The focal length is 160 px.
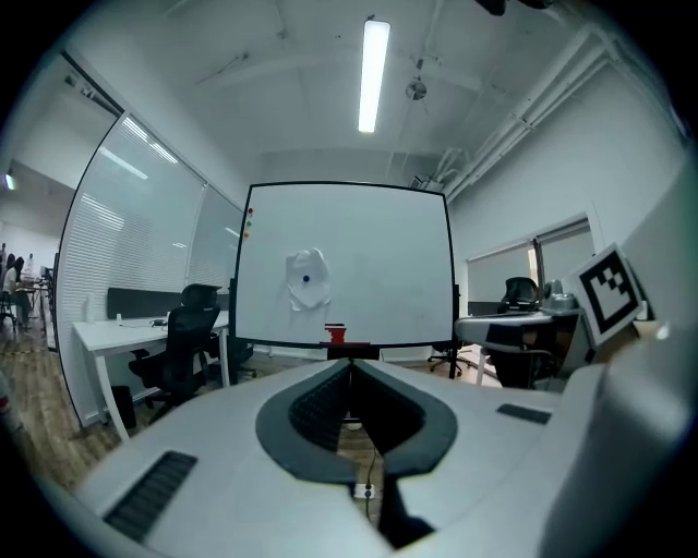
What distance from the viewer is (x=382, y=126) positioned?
2.13 meters

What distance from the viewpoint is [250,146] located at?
224.2cm

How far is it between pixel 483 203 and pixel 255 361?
4.72 m

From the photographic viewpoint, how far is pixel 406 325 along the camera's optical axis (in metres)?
0.80

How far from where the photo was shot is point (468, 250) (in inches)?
108.50

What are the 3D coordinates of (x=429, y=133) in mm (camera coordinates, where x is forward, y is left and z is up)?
(2082, -1364, 2474)

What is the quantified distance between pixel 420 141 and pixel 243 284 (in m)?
3.45

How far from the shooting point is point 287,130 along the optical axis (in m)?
2.18

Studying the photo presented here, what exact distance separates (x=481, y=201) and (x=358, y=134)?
8.126 ft

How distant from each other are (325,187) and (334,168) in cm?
254.6

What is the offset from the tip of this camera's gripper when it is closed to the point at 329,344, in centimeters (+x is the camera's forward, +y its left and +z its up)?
(65.8, 9.9, -26.9)

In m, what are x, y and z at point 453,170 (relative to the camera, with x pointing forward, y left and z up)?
(2.173, -1.734, 1.806)

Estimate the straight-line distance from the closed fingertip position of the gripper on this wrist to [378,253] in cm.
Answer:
75.8

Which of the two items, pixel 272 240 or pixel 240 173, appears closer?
pixel 272 240

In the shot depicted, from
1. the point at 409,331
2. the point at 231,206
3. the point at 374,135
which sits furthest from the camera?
the point at 374,135

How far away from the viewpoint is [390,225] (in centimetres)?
85.2

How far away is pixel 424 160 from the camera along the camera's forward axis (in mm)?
2836

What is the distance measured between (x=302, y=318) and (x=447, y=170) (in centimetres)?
326.7

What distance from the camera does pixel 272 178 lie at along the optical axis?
9.120 feet

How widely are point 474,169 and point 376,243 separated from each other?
2.35m

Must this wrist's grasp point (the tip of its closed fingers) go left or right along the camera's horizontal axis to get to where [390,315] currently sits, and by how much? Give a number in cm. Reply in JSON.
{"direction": "right", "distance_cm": 20.3}

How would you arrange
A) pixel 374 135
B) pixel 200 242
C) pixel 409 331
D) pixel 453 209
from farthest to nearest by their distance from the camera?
pixel 453 209
pixel 374 135
pixel 200 242
pixel 409 331

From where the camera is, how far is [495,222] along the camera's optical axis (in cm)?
206.5

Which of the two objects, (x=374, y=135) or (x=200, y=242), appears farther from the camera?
(x=374, y=135)

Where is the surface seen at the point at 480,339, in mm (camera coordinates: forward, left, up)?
(138, -136, -63)

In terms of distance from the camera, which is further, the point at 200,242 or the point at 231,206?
the point at 231,206

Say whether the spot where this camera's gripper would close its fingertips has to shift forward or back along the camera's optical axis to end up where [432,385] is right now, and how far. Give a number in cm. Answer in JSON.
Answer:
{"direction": "back", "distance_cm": 4.5}
